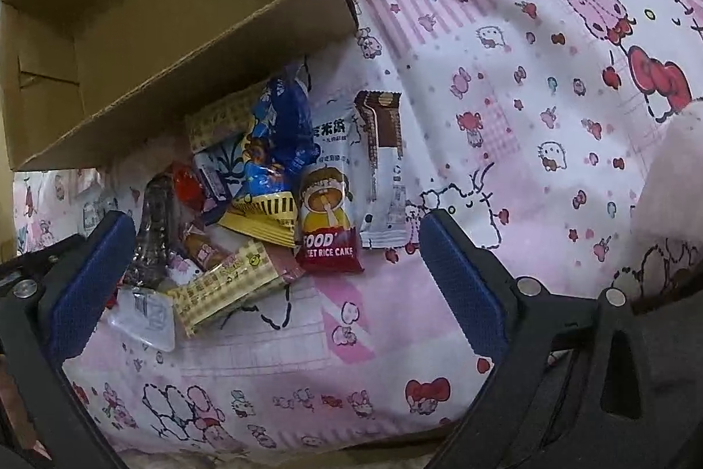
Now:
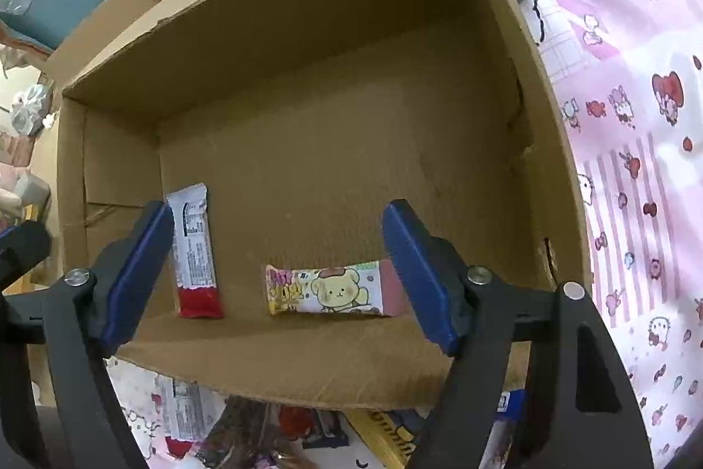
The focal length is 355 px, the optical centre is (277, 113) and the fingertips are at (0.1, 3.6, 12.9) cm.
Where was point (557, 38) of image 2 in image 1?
out of view
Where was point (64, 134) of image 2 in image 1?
[1, 24]
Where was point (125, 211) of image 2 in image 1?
[50, 82]
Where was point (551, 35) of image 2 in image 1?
out of view
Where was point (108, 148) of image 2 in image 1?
[35, 34]
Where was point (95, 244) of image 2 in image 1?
[29, 104]
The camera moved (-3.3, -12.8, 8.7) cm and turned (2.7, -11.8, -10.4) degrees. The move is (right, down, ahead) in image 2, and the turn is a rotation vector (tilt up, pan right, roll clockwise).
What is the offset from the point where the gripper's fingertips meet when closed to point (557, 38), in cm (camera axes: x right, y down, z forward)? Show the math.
In image 1: out of view, so can't triangulate
Estimated depth ≈ 17.5 cm
Right of the camera ≈ 18.4 cm
Down from the camera ≈ -4.9 cm
Offset = (right, down, depth) - fingertips = (18.4, -4.9, 17.5) - (0.1, 3.6, 12.9) = (18.3, -8.5, 4.6) cm
Between the fingers? no
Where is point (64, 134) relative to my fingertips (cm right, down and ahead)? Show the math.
In image 1: (1, 24)
Lens distortion: too large to triangulate
Estimated depth ≈ 22.7 cm
Right of the camera ≈ -15.7 cm
Down from the camera ≈ 1.5 cm
Offset = (right, down, depth) - fingertips = (-15.7, 1.5, 22.7) - (0.1, 3.6, 12.9) = (-15.8, -2.1, 9.8) cm
Between the fingers? no
